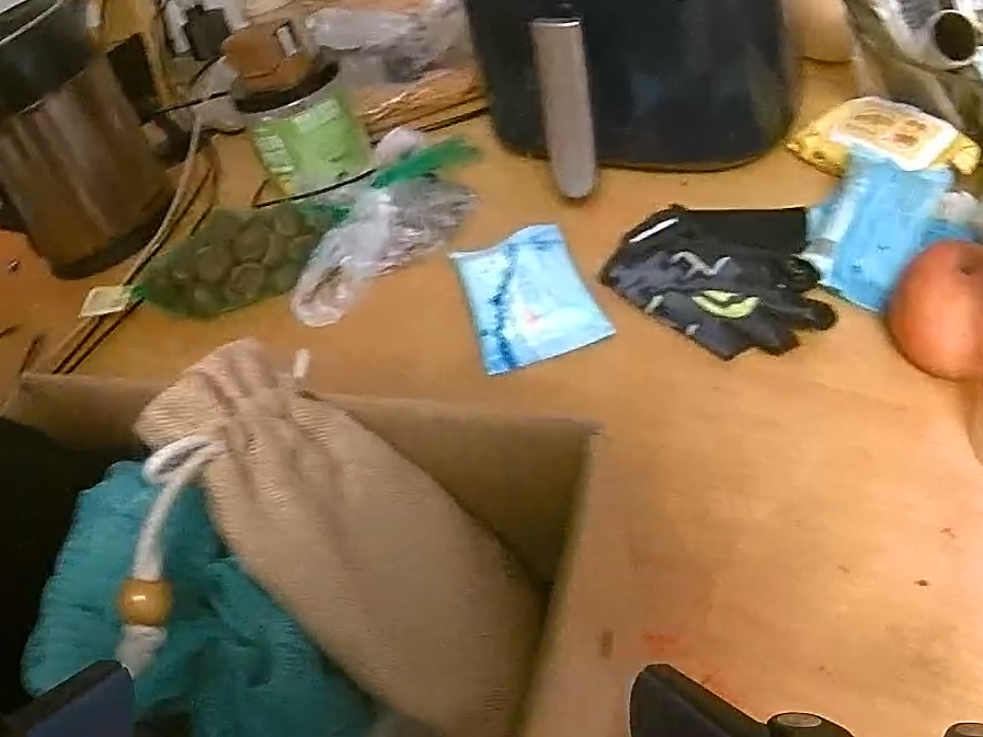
How far away does the blue soft pack at <534, 308> sit from the point where this was shot (millimetres)? Digits only.

483

How far away does the cardboard box at <546, 481> sit from the point where this was shot (millimetres)? Digits only.

229

How far away does the steel kettle at <41, 111> sit from the point where this was shot (millimetres)? Digits only.

606

